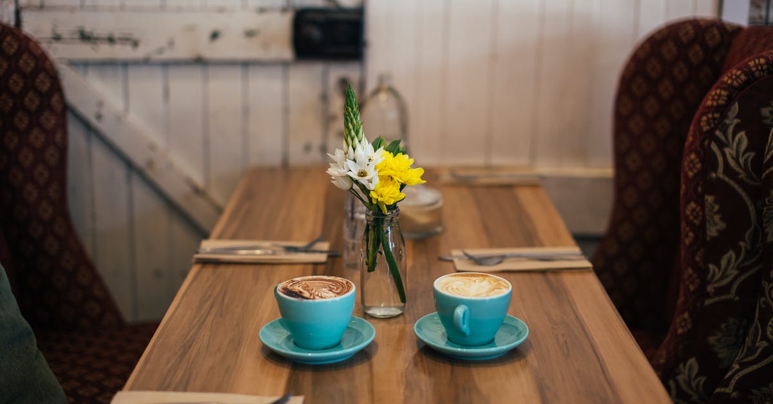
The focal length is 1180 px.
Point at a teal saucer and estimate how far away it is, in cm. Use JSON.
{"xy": [480, 352], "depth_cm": 147.3}
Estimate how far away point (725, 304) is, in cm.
172.3
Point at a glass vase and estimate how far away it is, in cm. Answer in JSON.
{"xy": [382, 265], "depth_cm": 161.8}
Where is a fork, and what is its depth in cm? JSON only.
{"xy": [503, 256], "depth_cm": 185.5}
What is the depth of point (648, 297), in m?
2.26
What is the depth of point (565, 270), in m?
1.81
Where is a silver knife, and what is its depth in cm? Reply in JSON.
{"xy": [259, 251], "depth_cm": 187.6}
